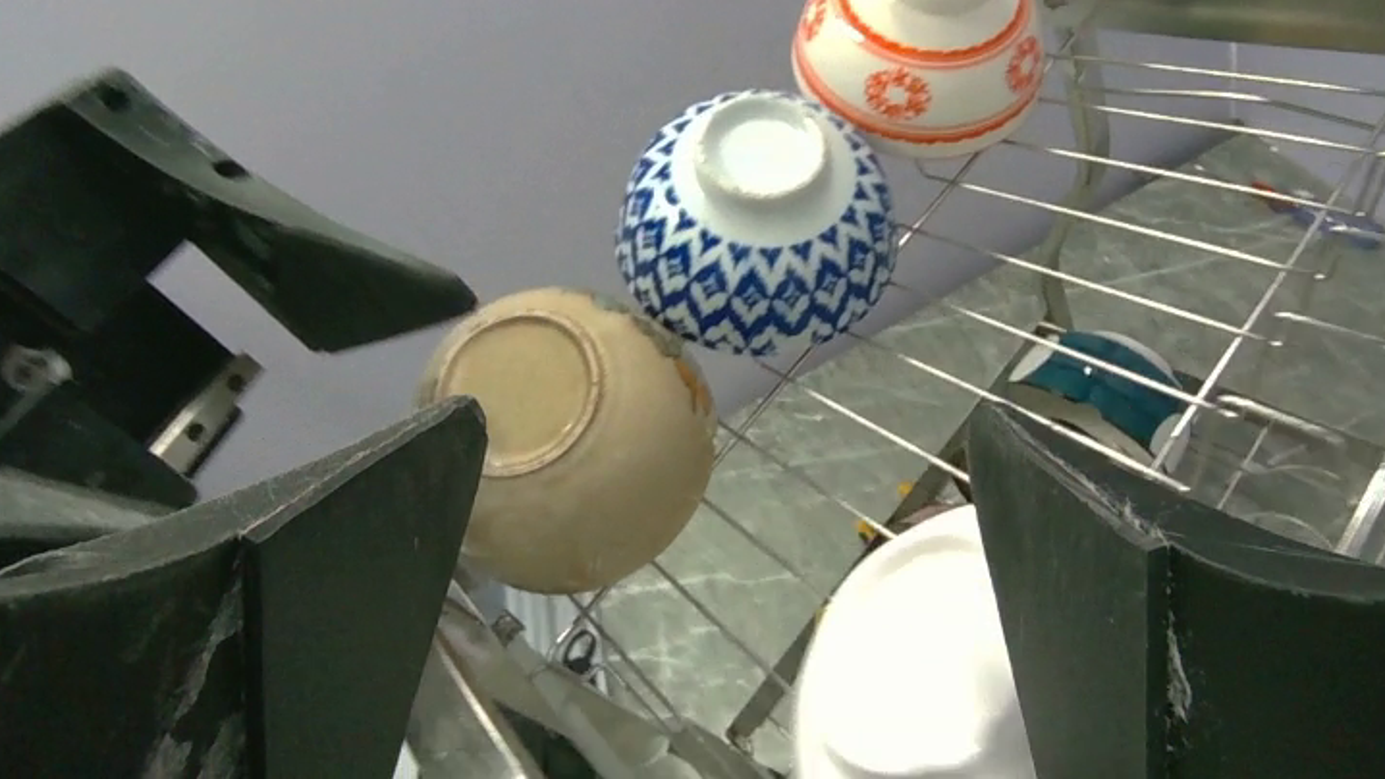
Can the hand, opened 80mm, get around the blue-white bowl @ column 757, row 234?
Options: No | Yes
No
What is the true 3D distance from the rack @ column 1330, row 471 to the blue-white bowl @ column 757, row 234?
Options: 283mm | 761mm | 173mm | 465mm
465mm
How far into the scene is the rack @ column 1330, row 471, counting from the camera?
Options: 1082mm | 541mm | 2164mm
541mm
